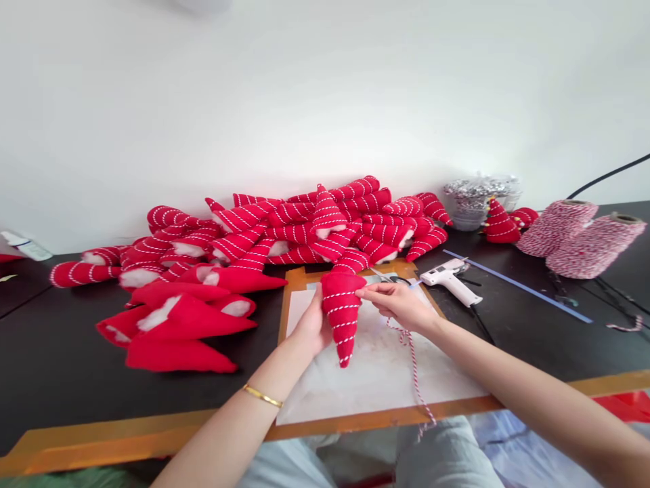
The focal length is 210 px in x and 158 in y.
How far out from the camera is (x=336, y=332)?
1.020 ft

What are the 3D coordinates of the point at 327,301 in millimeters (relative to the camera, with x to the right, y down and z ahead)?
(5, 118, 328)

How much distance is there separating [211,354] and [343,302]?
21.9 cm

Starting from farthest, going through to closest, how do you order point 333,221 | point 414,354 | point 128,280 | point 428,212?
point 428,212, point 128,280, point 333,221, point 414,354

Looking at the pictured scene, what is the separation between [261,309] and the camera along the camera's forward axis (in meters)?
0.46

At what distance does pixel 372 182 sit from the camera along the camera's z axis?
1.856 feet

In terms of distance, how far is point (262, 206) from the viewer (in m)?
0.52

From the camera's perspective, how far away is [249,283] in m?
0.45

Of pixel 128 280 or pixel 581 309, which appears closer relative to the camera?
pixel 581 309

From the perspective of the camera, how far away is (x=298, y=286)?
0.49 m

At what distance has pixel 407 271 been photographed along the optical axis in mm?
488

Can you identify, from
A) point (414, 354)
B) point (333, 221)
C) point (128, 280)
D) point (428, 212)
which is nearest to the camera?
point (414, 354)

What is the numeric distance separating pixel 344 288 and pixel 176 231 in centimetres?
46.1

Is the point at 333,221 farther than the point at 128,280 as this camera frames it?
No

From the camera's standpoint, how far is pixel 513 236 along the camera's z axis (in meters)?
0.53

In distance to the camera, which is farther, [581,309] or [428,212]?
[428,212]

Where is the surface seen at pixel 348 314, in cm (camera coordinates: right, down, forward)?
(3.6, 14.1, 31.6)

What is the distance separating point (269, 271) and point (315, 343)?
298mm

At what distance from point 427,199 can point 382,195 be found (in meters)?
0.18

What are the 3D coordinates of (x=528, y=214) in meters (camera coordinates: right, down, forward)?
(0.597, -0.118, 0.576)

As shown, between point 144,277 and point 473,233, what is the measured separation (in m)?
0.90

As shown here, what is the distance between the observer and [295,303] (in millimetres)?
446

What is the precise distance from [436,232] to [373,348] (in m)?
0.39
